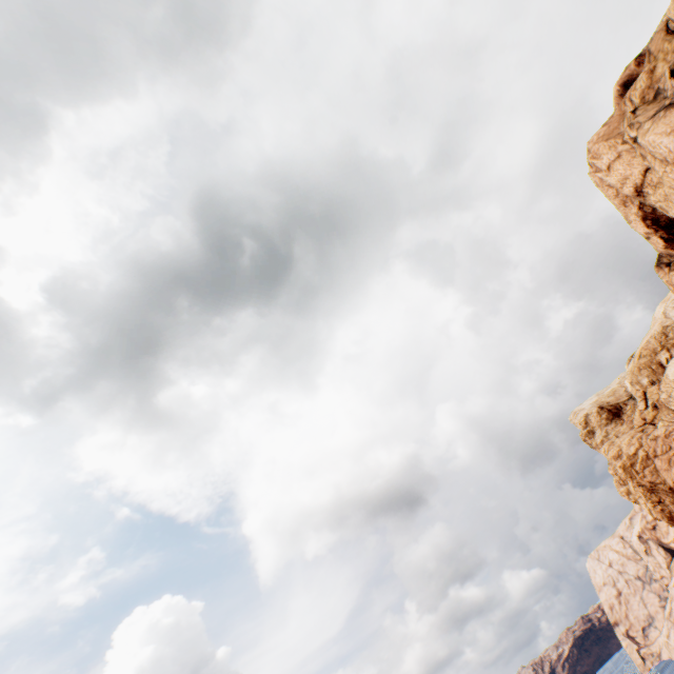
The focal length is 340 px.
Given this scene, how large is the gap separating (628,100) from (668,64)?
1648 mm

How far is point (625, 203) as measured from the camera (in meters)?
16.5

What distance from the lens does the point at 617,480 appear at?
2240 inches

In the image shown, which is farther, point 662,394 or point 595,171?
point 662,394

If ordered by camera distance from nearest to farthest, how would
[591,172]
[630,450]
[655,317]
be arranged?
[591,172]
[630,450]
[655,317]

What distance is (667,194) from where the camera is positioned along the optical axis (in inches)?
544

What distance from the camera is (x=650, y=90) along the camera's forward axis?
14.4 meters

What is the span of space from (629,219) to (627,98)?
18.4 ft

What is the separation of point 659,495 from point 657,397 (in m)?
14.7

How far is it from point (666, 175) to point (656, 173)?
5.95ft

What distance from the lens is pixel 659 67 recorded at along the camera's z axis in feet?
47.4

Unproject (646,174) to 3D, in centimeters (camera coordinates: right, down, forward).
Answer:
(1308, -688, 1426)

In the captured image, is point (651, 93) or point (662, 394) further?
point (662, 394)

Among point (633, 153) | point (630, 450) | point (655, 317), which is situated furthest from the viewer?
point (655, 317)

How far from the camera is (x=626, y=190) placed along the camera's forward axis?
15.4 m

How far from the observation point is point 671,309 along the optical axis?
52844mm

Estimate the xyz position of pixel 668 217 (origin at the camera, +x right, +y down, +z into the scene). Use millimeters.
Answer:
(15349, -5539, 15617)

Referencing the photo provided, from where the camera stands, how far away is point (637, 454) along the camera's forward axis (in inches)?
1984

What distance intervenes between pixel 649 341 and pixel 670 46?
55698 mm

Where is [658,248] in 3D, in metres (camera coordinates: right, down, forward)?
(15.47, -4.28, 16.20)

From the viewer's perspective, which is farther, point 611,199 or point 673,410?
point 673,410

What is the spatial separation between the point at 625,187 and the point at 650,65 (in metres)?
5.29

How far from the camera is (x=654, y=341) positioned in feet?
176
